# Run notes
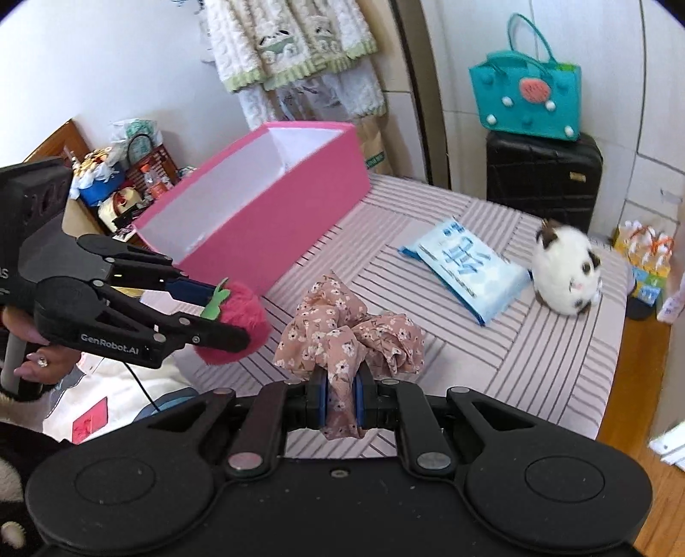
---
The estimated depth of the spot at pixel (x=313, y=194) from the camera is 14.2 inches.
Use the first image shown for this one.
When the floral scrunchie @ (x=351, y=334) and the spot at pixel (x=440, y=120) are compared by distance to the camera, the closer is the floral scrunchie @ (x=351, y=334).
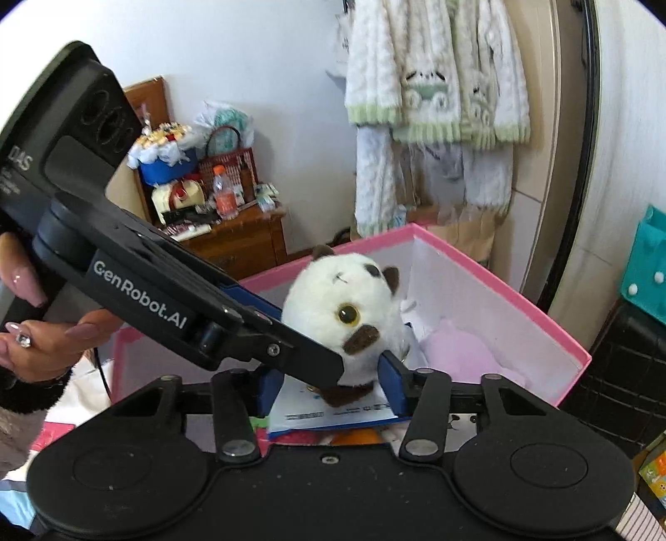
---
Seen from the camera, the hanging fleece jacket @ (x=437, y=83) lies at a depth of 23.1 inches.
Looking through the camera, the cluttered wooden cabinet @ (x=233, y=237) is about 36.1 inches away.
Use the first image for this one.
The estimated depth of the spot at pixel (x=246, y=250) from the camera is 12.6 inches.
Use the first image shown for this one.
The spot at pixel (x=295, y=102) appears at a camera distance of 53.6 inches.
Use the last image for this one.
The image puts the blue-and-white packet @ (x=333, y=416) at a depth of 7.5 inches.
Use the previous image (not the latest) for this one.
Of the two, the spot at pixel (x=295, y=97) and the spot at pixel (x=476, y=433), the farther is the spot at pixel (x=295, y=97).
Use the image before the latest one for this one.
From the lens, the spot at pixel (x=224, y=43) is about 26.1 inches away.
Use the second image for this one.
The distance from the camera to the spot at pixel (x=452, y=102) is 24.3 inches.
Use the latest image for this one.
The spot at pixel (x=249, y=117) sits 37.6 inches from the camera.
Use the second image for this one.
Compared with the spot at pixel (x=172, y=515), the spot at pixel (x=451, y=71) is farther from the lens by 21.2 inches.
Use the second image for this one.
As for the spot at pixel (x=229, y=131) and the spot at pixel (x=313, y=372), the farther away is the spot at pixel (x=229, y=131).
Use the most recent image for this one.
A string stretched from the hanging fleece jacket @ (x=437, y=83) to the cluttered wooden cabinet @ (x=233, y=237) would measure 28.4 inches.
